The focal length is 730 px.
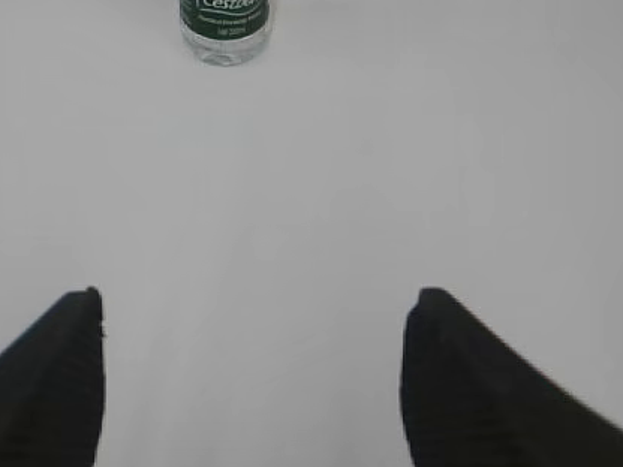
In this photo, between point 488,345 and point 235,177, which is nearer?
point 488,345

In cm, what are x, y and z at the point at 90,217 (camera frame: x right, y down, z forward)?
(-12.1, -0.8, 39.7)

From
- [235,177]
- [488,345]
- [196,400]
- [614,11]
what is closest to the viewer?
[488,345]

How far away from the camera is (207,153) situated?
428 millimetres

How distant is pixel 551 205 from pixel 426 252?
81 mm

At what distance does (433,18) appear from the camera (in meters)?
0.507

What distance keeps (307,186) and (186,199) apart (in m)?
0.070

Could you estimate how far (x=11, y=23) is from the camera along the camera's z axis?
0.472m

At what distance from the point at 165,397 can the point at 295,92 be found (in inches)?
8.19

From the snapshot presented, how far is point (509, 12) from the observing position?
1.694 ft

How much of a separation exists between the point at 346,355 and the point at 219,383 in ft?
0.207

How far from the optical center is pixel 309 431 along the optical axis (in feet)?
1.136

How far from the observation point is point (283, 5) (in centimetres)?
50.4

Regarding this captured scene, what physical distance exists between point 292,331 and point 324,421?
0.150 ft

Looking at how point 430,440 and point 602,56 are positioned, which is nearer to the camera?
point 430,440

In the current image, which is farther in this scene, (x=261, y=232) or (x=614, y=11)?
(x=614, y=11)

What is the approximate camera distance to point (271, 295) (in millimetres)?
381

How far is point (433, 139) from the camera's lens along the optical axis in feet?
1.467

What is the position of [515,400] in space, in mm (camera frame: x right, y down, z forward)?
(23, 19, 87)

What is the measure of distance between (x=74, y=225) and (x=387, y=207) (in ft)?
0.568

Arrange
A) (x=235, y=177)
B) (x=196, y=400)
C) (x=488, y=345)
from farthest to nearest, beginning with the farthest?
(x=235, y=177), (x=196, y=400), (x=488, y=345)

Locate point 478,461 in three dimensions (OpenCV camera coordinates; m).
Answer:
(0.019, 0.026, 0.091)

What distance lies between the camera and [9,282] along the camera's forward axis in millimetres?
371
